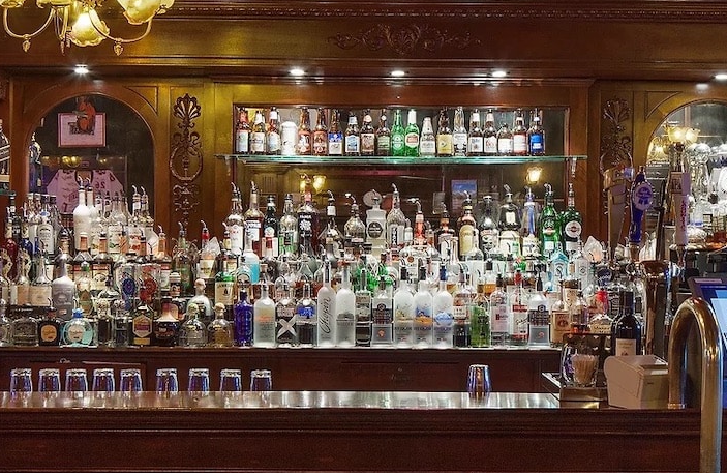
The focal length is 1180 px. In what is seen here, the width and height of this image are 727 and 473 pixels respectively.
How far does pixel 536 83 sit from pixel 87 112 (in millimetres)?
2399

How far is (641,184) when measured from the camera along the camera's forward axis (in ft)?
17.6

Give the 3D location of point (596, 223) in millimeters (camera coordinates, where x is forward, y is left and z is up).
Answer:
(6237, -1232, 68)

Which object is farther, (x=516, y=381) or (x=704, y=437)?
(x=516, y=381)

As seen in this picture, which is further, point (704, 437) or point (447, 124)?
point (447, 124)

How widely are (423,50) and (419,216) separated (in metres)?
0.84

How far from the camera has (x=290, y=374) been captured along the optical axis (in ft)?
18.4

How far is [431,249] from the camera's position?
6040 millimetres

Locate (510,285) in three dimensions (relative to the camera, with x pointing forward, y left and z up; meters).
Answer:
(5.89, -0.74, -0.25)

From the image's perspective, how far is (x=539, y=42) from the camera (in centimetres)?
602

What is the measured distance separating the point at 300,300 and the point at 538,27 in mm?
1820

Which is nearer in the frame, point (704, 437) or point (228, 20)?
point (704, 437)

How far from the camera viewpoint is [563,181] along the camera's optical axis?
20.7ft

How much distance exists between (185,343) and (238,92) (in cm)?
138

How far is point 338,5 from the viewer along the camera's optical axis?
5996mm

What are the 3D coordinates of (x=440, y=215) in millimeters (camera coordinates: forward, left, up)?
(6284, -408, 106)

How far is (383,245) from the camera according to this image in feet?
20.0

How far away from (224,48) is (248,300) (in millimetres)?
1279

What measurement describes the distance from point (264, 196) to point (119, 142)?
845 millimetres

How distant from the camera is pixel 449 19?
6024 millimetres

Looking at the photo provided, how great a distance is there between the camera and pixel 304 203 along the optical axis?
627 centimetres
